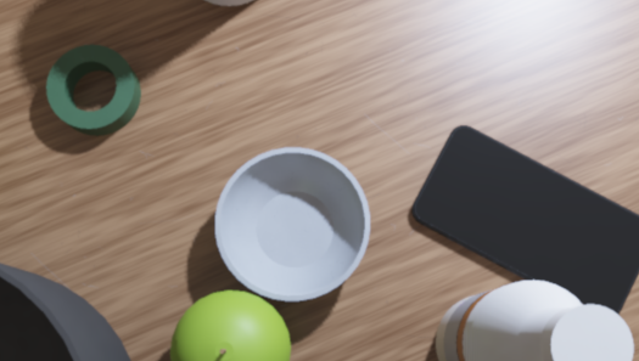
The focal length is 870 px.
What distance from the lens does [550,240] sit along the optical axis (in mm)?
538

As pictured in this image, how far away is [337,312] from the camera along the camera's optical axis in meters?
0.540

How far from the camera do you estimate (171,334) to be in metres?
0.540

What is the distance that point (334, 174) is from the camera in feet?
1.753

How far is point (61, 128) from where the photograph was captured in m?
0.565

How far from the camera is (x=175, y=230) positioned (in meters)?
0.552

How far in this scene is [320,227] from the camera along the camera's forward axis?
0.546m

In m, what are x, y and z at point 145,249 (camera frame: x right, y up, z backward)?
(-0.108, -0.043, -0.550)

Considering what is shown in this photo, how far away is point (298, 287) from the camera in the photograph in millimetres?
528

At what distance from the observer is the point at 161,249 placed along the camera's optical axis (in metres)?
0.549
